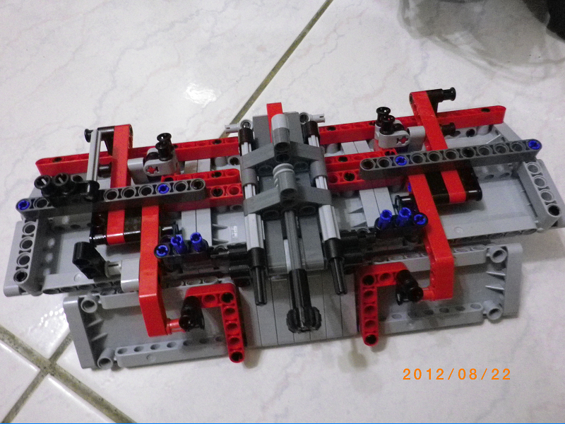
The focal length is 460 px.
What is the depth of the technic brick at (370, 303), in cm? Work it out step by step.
Edge pixels: (398, 262), (366, 345)
Physical size ≈ 4.2 cm
Apparent size = √((398 − 366)² + (345 − 262)²) = 89 px
Depth = focal length × physical size / apparent size = 460 × 4.2 / 89 = 21.7 cm
